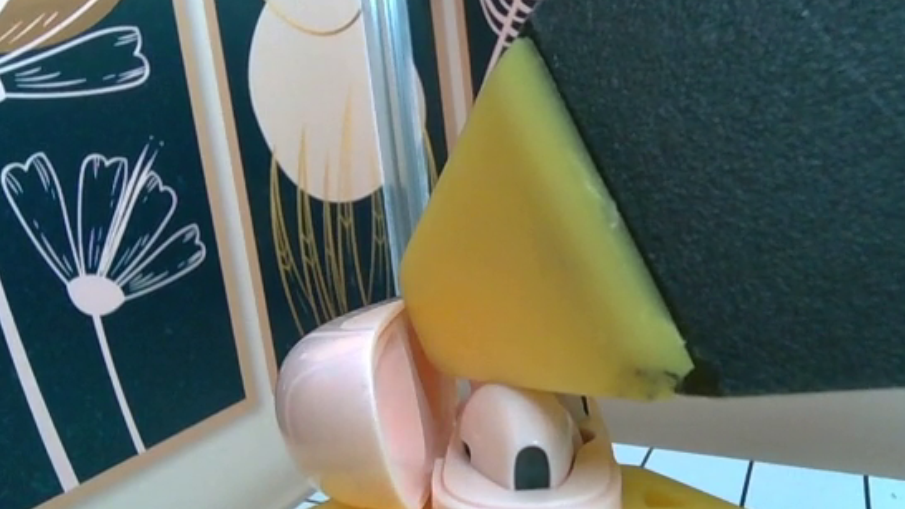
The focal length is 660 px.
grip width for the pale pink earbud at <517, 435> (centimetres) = 1.3
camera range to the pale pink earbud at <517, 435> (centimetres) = 6.9
